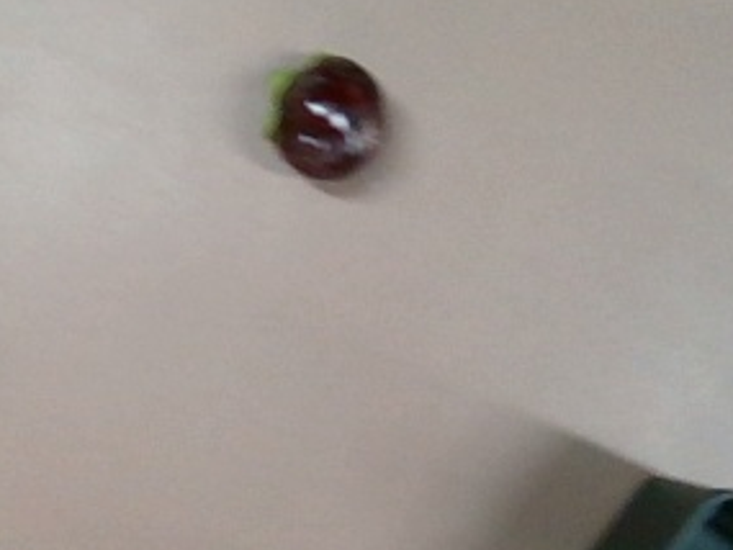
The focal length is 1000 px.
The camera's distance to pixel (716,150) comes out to 571 mm.
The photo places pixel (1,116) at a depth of 550 mm.
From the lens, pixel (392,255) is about 560 mm away.
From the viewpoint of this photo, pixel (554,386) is 564 mm away.
